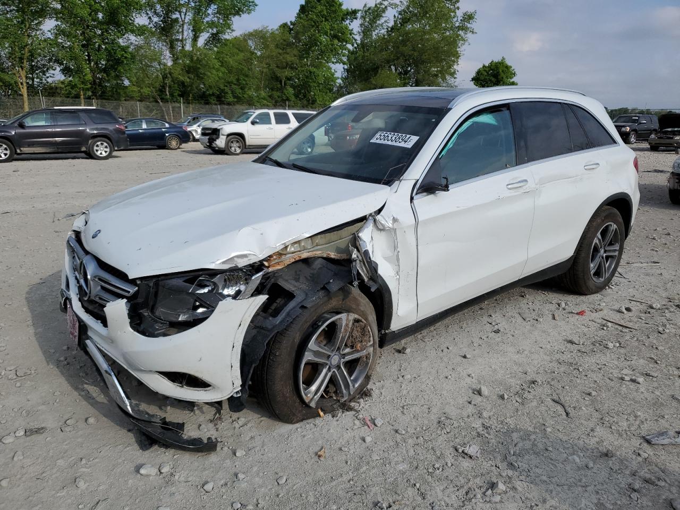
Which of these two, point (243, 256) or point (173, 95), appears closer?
point (243, 256)

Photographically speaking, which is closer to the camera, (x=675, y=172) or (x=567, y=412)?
(x=567, y=412)

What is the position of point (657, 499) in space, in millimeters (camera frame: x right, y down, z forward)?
(1499, 1155, 2580)

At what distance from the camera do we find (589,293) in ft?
16.6

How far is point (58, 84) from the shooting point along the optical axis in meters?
39.3

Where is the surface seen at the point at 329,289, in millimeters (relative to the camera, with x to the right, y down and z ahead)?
(-55, 186, 2920)

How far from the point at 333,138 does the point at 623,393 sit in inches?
104

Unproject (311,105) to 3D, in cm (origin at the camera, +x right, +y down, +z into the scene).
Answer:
(-269, -1413, 5178)

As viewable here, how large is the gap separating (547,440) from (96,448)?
2447 mm

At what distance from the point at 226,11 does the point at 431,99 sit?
156 ft

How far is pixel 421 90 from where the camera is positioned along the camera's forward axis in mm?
4359

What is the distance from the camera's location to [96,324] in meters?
2.85

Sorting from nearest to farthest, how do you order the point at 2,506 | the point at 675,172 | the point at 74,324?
the point at 2,506 → the point at 74,324 → the point at 675,172

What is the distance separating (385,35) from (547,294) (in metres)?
61.9

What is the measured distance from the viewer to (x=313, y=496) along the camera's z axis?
2.60m

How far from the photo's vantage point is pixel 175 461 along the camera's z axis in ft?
9.30

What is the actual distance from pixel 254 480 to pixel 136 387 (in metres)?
1.14

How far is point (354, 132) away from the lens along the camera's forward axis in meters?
4.00

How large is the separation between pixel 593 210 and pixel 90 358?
3991mm

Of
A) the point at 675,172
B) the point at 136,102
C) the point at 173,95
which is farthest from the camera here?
the point at 173,95

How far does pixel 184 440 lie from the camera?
2818 millimetres

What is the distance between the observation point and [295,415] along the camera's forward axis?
10.0 feet

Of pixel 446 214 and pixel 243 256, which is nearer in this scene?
pixel 243 256
